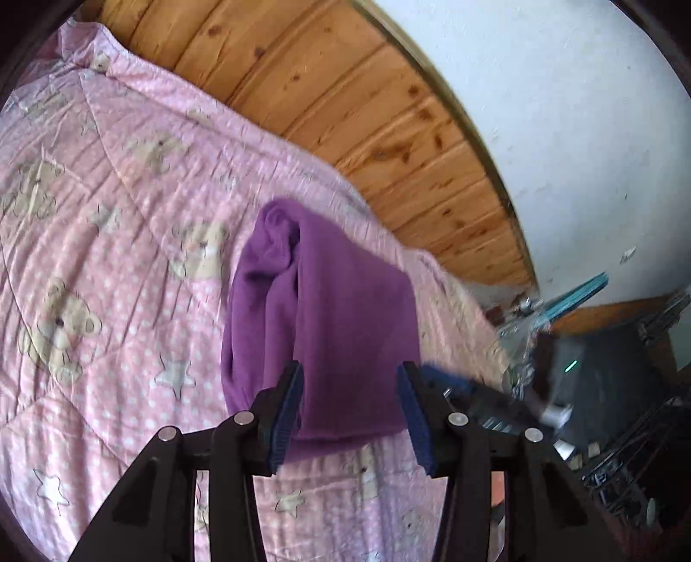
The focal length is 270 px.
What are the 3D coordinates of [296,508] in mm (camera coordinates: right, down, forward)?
(-35, 141, 134)

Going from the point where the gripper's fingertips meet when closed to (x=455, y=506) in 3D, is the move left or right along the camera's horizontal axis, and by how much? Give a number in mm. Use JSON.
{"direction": "right", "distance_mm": 24}

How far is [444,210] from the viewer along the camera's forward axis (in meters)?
0.43

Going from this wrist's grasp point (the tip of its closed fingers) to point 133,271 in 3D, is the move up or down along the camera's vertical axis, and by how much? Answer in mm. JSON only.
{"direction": "up", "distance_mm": 51}

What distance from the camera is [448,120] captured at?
0.902 ft

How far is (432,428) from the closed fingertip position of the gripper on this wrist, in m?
0.06

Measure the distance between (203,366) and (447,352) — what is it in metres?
0.38

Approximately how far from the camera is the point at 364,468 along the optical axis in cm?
19.2

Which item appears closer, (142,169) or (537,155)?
(142,169)

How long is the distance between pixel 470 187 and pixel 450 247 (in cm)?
16.1

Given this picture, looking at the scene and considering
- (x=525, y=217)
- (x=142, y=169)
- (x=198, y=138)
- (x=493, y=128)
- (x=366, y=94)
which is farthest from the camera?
(x=525, y=217)

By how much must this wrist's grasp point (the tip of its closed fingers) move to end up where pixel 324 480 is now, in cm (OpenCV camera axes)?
(-1.8, 9.9, 3.1)

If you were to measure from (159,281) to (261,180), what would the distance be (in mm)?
139

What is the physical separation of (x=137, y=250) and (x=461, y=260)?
0.60 m

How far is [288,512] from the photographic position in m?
0.13

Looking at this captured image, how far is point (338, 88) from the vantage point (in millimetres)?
230

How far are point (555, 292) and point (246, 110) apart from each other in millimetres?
1093

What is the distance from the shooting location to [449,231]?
483 millimetres

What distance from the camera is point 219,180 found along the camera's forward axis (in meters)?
0.19

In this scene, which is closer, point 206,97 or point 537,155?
point 206,97

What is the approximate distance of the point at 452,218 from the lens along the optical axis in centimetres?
45.3

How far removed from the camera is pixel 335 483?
167 mm

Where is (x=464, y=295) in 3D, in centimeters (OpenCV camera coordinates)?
(26.9, -0.6, 58.0)

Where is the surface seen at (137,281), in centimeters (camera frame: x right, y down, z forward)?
(-12.9, -1.0, 12.4)

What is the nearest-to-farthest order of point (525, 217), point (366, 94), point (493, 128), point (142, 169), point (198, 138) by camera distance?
point (142, 169) < point (198, 138) < point (366, 94) < point (493, 128) < point (525, 217)

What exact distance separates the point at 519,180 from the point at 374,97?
312mm

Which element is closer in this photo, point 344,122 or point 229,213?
point 229,213
